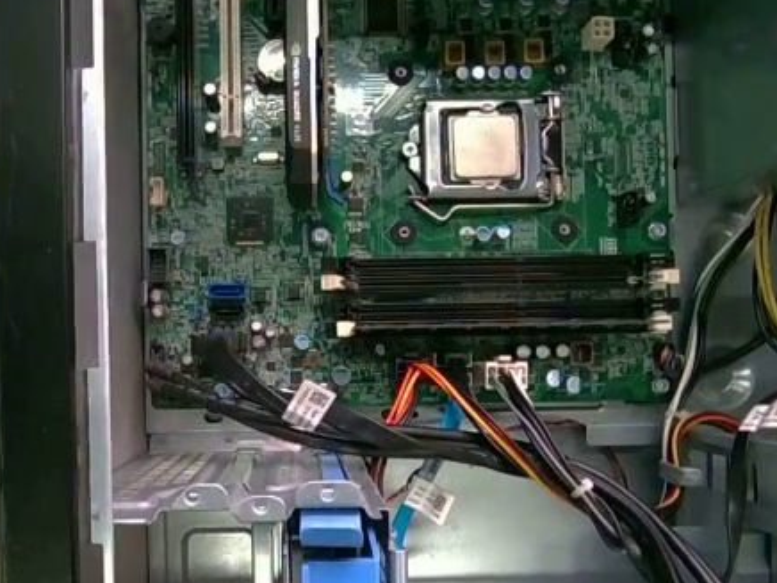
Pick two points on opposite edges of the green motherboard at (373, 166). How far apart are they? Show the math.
Real size ≈ 24.4 cm
Edges: (147, 166), (669, 166)
Apparent size = 669 − 147 = 522 px
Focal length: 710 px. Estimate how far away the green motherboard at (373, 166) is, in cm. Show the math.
Distance from the camera = focal length × real size / apparent size = 710 × 24.4 / 522 = 33.2 cm
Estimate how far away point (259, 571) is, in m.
0.190
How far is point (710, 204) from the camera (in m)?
0.334
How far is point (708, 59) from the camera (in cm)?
30.9
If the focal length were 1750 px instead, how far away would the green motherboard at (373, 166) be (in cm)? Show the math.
Distance from the camera = focal length × real size / apparent size = 1750 × 24.4 / 522 = 81.8 cm
